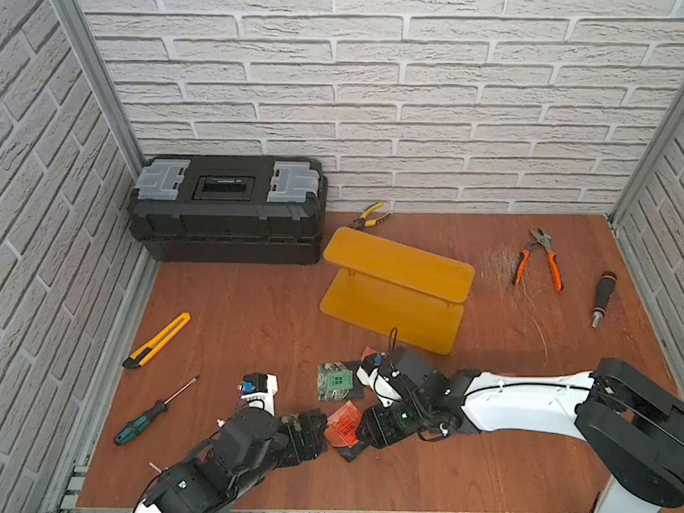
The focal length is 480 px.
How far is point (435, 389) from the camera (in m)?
0.713
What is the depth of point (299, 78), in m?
0.987
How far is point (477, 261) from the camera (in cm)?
113.7
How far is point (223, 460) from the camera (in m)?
0.615
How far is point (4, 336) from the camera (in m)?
0.733
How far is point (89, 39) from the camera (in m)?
0.906
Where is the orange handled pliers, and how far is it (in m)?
(541, 239), 1.167 m
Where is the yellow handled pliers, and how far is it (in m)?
(362, 221), 1.211 m
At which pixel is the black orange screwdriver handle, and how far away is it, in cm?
(606, 285), 107.8 cm
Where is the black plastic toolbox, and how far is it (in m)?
(202, 207), 1.007 m
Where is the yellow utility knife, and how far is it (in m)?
(139, 357), 0.961 m
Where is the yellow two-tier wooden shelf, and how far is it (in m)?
(384, 286), 0.942 m
